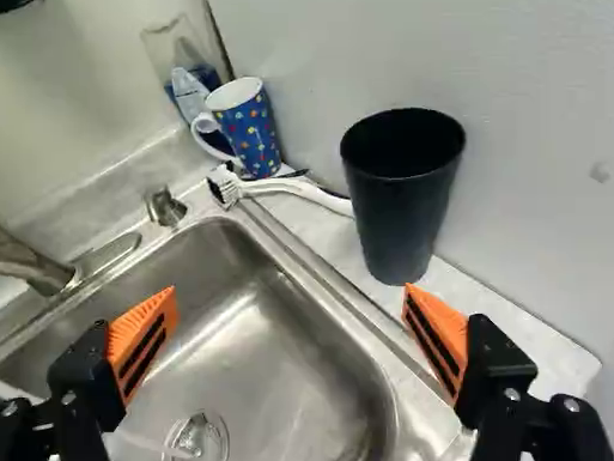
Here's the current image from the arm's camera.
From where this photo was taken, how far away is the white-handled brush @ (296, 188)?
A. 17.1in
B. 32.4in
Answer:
A
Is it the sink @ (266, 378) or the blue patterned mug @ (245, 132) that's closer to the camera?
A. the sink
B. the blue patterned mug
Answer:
B
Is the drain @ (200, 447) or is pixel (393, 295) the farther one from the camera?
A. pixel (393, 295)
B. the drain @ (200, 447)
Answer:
B
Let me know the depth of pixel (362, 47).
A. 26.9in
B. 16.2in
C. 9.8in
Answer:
C
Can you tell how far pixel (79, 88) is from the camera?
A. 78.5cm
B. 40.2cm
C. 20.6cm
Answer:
B
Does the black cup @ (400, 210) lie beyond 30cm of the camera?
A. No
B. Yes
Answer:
A
